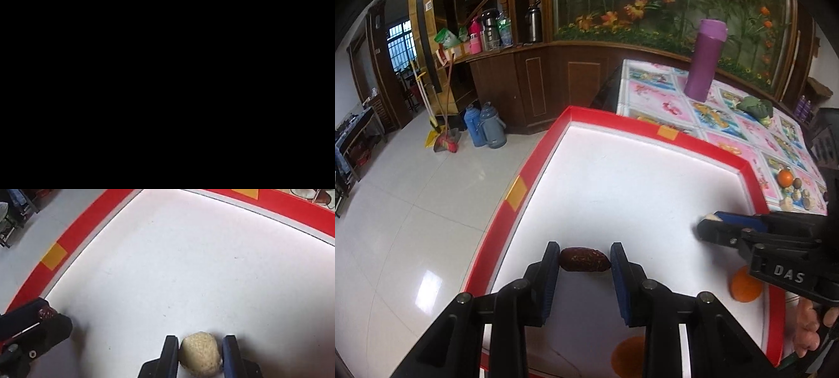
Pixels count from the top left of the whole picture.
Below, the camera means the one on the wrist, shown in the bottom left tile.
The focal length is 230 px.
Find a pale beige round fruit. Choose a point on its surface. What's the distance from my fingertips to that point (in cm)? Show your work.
Where the fingertips would meet: at (200, 349), depth ≈ 12.9 cm
Pale beige round fruit: at (202, 355), depth ≈ 11.4 cm
Ahead = object depth - fingertip depth = 11.4 - 12.9 = -1.5 cm
Right of the fingertips ≈ 0.1 cm
Down from the fingertips ≈ -0.1 cm
Distance = sqrt(ahead^2 + right^2 + down^2) = sqrt((-1.5)^2 + 0.1^2 + (-0.1)^2) = 1.5 cm
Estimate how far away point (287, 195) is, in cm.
14.4
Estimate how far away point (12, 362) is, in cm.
9.0
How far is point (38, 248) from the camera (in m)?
1.979
